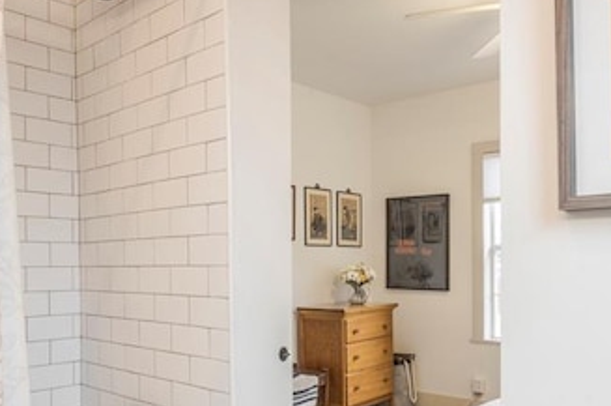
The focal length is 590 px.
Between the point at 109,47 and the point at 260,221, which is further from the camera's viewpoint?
the point at 109,47

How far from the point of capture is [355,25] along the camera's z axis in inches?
143

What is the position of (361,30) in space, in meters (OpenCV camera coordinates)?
(0.33, -1.02, 3.70)

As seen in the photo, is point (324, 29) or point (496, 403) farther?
point (324, 29)

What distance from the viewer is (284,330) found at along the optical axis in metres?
1.59

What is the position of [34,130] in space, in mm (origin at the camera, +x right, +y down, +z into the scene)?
(-845, -222, 1817)

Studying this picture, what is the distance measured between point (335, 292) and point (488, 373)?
1357 mm

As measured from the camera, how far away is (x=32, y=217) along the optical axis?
1774mm

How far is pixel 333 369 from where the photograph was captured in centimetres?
433

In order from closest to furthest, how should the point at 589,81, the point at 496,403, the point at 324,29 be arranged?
the point at 589,81
the point at 496,403
the point at 324,29

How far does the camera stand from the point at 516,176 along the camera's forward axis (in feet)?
3.30

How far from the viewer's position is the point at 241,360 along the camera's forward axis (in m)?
1.43

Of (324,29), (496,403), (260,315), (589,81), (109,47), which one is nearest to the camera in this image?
(589,81)

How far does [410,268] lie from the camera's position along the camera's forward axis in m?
5.12

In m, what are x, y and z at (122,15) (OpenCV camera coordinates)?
(-0.54, -0.54, 1.78)

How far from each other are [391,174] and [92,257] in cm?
376

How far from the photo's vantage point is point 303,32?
3.72 m

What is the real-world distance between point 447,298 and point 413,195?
92 cm

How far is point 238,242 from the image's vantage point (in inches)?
57.3

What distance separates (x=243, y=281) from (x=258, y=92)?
489 mm

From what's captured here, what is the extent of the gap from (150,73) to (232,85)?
0.32 metres

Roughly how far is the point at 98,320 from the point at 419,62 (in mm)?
3197

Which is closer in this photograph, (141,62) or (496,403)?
(141,62)
